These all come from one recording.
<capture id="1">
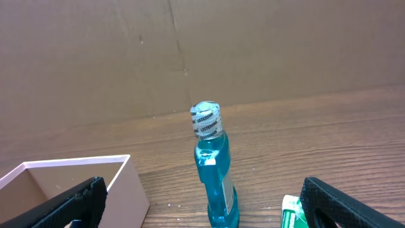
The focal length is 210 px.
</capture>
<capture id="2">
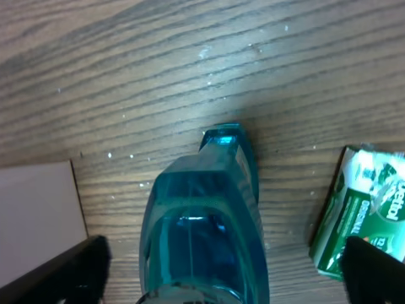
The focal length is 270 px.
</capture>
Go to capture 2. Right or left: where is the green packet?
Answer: right
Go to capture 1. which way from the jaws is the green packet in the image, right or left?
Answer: right
